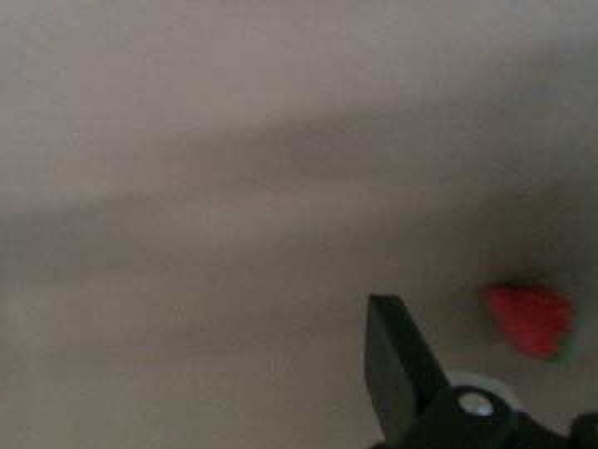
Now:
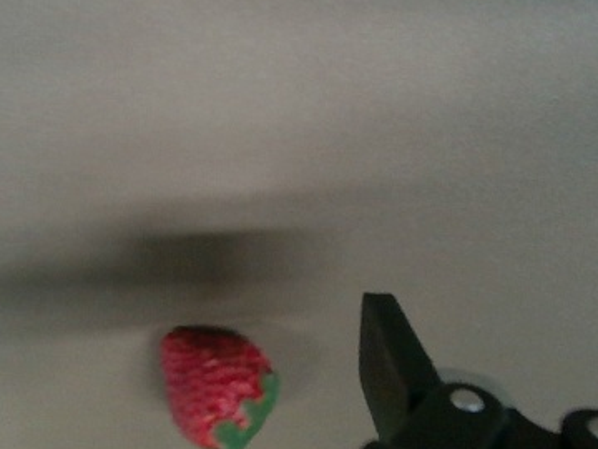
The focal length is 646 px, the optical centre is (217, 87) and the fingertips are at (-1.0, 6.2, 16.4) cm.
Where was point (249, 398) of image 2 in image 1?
[571, 322]
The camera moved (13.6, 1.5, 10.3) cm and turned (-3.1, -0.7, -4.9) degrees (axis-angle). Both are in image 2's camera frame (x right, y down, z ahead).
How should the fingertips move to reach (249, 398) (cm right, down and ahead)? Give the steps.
Same point in image 1: (571, 322)
Lens distortion: small
Corrected for the turn = (571, 322) rotated by (3.1, 0.7, 4.9) degrees = (555, 314)
Disparity in x = 555 - 249 = 306 px
Pixels from centre = 555 - 217 = 338 px
Depth = (focal length * move right - pixels from centre * move ahead) / disparity = (646 * 13.6 - 338 * 10.3) / 306 = (8785.6 - 3481.4) / 306 = 5304.2 / 306 = 17.3 cm
Right of the camera = (x - centre x) * depth / focal length = (249 - 217) * 17.3 / 646 = 0.9 cm
Down from the camera = (y - centre y) * depth / focal length = (398 - 87) * 17.3 / 646 = 8.3 cm
Offset = (right, down, depth) - fingertips = (0.9, 8.3, 17.3) - (-1.0, 6.2, 16.4) = (1.9, 2.1, 0.9) cm
Between the fingers? no
